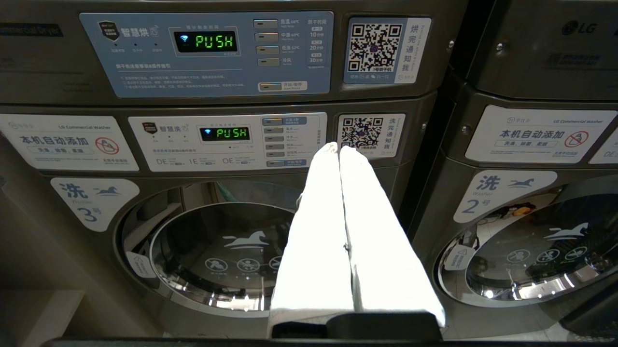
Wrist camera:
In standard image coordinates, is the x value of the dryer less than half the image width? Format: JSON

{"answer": "yes"}

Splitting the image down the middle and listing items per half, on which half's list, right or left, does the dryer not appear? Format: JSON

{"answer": "right"}

